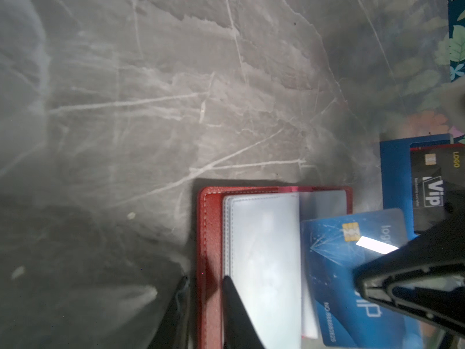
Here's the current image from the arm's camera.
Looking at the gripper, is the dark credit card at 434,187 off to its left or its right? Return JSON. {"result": "right"}
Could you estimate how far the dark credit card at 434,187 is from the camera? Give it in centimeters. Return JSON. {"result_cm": 20.5}
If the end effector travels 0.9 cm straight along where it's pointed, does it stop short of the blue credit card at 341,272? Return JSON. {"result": true}
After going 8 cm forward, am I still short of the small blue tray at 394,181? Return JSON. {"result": true}
